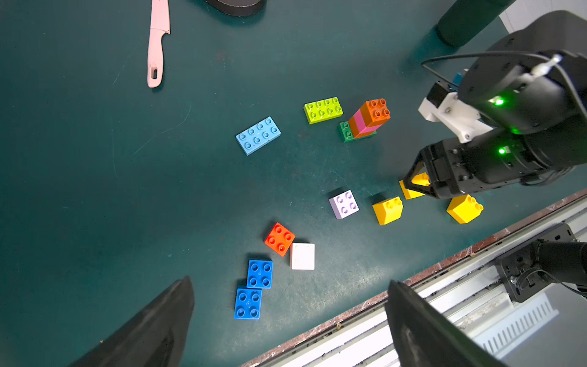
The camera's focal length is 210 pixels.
How much approach distance remains between the fingertips and the yellow brick at <465, 209>, in cm? Approximately 21.9 cm
please estimate depth for the orange brick at <374, 110>
In cm, please. Approximately 30.3 cm
How much up or down, in tool terms, separates the jaws' aim from the orange brick at <374, 110>, in cm? 3.6 cm up
On which side, left or right, of the fingers is the yellow brick at <465, 209>? Right
Horizontal alignment with the orange brick at <374, 110> requires moving which way, left or right? Right
